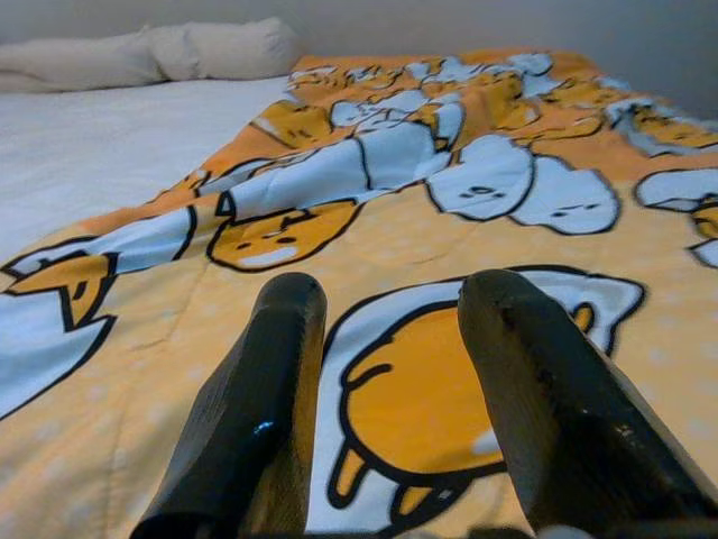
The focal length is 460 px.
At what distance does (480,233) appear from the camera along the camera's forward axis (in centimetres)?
35.7

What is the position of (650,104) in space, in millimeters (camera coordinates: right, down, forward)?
(437, -246, 646)

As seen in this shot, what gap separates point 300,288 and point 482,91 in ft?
2.25

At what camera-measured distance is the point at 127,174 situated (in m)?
0.63

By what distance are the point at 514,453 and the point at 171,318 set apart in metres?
0.28

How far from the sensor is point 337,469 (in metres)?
0.23

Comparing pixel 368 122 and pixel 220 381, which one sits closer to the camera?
pixel 220 381

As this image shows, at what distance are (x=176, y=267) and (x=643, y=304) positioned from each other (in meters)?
0.34

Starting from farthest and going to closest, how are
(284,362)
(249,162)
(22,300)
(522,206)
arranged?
(249,162)
(522,206)
(22,300)
(284,362)

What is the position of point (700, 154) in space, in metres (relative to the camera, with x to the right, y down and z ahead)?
(0.386, -0.132, 0.489)

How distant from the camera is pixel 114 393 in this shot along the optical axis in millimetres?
254

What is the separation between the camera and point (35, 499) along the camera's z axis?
228mm

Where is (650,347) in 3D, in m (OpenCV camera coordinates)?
(0.175, 0.043, 0.260)

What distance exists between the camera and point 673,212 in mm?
374

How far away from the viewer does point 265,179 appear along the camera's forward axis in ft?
1.41

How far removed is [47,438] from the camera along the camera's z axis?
0.793ft

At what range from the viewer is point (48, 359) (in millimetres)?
283

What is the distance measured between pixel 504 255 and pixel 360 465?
19.2cm

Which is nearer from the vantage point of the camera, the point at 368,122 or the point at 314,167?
the point at 314,167

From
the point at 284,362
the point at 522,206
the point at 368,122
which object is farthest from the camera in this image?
the point at 368,122

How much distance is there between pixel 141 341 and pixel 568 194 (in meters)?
0.37

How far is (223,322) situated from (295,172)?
0.19 meters

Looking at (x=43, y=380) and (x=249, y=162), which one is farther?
(x=249, y=162)
